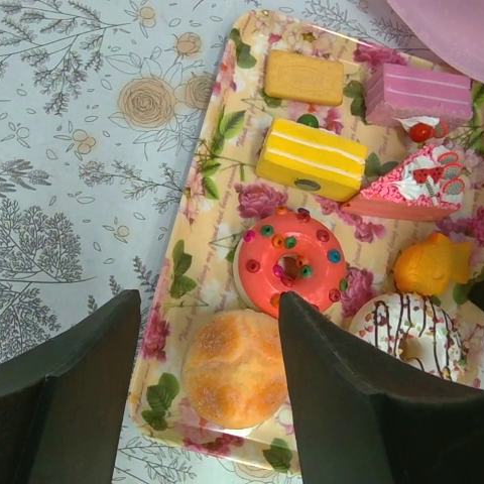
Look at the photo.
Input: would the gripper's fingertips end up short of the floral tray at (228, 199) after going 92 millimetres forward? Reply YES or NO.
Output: YES
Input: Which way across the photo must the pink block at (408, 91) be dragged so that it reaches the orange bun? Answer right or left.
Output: Left
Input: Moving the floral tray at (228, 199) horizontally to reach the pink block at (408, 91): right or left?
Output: Right
